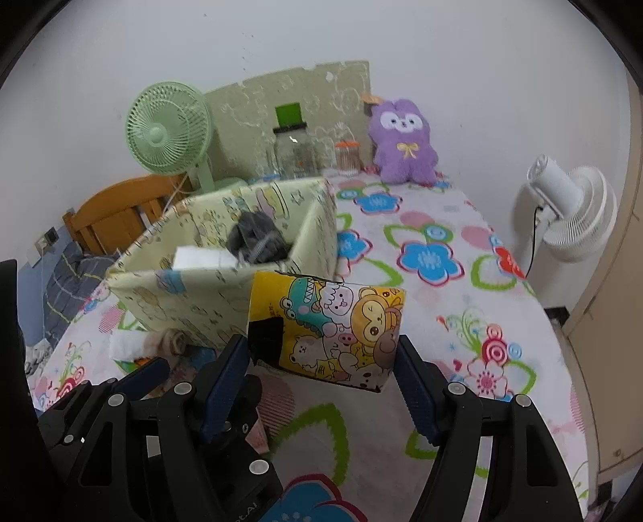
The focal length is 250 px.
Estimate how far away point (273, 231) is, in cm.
25.6
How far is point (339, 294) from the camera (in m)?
0.107
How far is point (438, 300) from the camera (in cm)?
22.6
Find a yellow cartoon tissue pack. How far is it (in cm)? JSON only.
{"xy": [309, 327], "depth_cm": 10.9}
